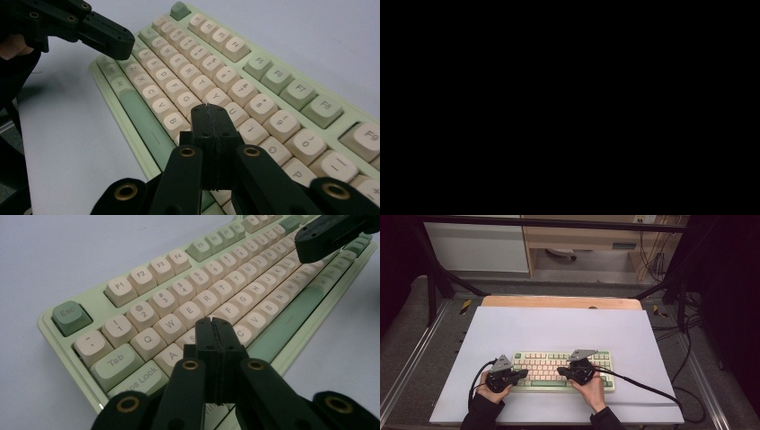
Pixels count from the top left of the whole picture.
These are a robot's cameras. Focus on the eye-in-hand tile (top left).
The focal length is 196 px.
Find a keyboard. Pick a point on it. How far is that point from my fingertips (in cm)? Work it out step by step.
Where the fingertips would meet: at (205, 118), depth ≈ 11.2 cm
Keyboard: at (278, 84), depth ≈ 14.3 cm
Ahead = object depth - fingertip depth = 14.3 - 11.2 = 3.1 cm
Right of the fingertips ≈ 5.6 cm
Down from the fingertips ≈ -2.3 cm
Distance = sqrt(ahead^2 + right^2 + down^2) = sqrt(3.1^2 + 5.6^2 + (-2.3)^2) = 6.8 cm
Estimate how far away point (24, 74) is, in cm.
20.3
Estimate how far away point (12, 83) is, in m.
0.201
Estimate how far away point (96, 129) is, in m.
0.194
